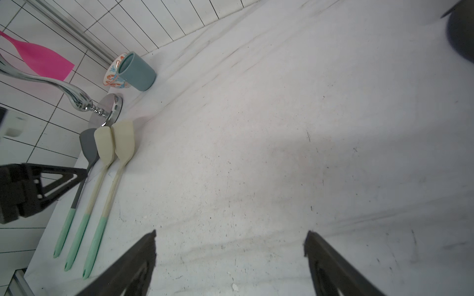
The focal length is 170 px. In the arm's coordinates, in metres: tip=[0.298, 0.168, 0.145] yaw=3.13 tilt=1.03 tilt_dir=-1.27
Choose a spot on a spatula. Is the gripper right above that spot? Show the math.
Spatula: pixel (122, 128)
Spot straight below the gripper: (280, 243)
Offset right in the image ≈ -0.339 m
Offset up in the image ≈ 0.225 m
Image right, in the arm's axes = (cos(yaw), sin(yaw)) = (cos(3.13), sin(3.13)) = (-1.000, 0.012)
Image up, in the arm's axes = (-sin(yaw), cos(yaw)) = (-0.012, -1.000)
Move = offset right × image right + offset up × image up = -0.339 × (-1.000, 0.012) + 0.225 × (-0.012, -1.000) = (0.336, -0.229) m
Target = tip + move = (0.298, 0.168) + (0.336, -0.229) = (0.634, -0.061) m
Distance to move = √(0.336² + (-0.229)²) = 0.407 m
Lined up (within 0.02 m)? 0.407 ≥ 0.02, so no
